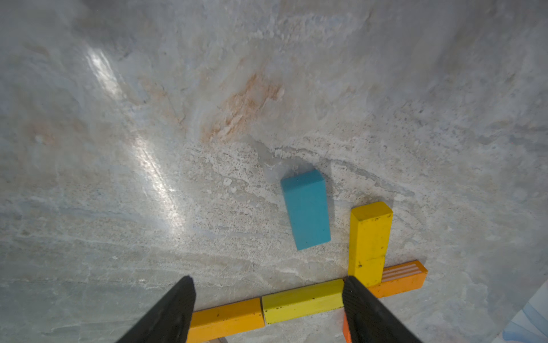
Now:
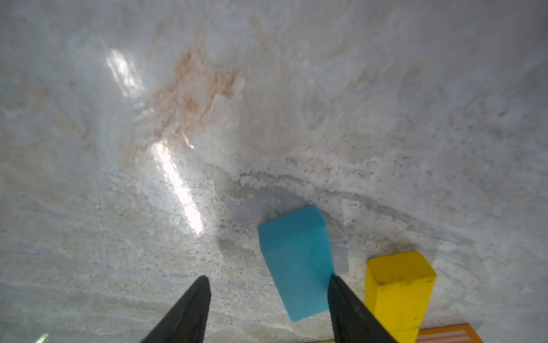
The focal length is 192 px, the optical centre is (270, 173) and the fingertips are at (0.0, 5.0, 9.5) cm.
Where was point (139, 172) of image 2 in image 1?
[210, 147]
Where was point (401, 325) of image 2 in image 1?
[373, 254]
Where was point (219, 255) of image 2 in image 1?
[253, 209]
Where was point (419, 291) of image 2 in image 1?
[383, 225]
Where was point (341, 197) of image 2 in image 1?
[335, 163]
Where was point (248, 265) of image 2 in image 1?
[272, 216]
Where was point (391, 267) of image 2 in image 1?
[366, 210]
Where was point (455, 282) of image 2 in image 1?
[406, 225]
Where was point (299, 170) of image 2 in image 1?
[311, 145]
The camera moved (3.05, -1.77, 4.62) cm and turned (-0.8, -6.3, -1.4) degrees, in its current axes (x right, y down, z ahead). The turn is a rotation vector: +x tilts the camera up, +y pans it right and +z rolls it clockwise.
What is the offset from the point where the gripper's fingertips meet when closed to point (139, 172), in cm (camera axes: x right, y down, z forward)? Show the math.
In image 1: (210, 147)
Lens distortion: small
Corrected for the turn = (210, 147) rotated by (0.8, 6.3, 1.4) degrees = (233, 144)
Shift in x = 233 - 139 = 94 px
Pixels from centre = 233 - 270 = -37 px
Depth = (focal length * move right - pixels from centre * move ahead) / shift = (192 * 3.05 - (-37) * 4.62) / 94 = (585.6 - (-170.94)) / 94 = 756.54 / 94 = 8.0 cm
Right of the camera = (x - centre x) * depth / focal length = (139 - 270) * 8.0 / 192 = -5.5 cm
Down from the camera = (y - centre y) * depth / focal length = (172 - 173) * 8.0 / 192 = 0.0 cm
From the fingertips = (right, down, depth) - fingertips = (-5.5, 0.0, 8.0) - (0.0, 5.0, 9.5) = (-5.5, -5.0, -1.5) cm
Is that point where the fingertips would close? no
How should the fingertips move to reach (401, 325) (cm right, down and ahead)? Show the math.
In image 1: (373, 254)
Lens distortion: small
Corrected for the turn = (373, 254) rotated by (0.8, 6.3, 1.4) degrees = (399, 259)
Shift in y = 259 - 325 = -66 px
Pixels from centre = 259 - 173 = 86 px
Depth = (focal length * move down - pixels from centre * move ahead) / shift = (192 * (-1.77) - 86 * 4.62) / (-66) = (-339.84 - 397.32) / (-66) = -737.16 / (-66) = 11.2 cm
Right of the camera: about 7.7 cm
Down from the camera: about 8.3 cm
From the fingertips = (right, down, depth) - fingertips = (7.7, 8.3, 11.2) - (0.0, 5.0, 9.5) = (7.7, 3.3, 1.7) cm
Is that point where the fingertips would close? no
